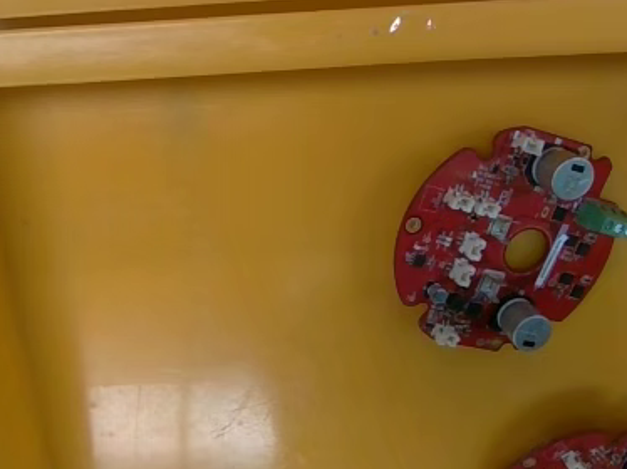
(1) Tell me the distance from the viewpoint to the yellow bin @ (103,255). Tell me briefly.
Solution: Approximately 265 mm.
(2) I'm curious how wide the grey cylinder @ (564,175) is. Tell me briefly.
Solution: 20 mm
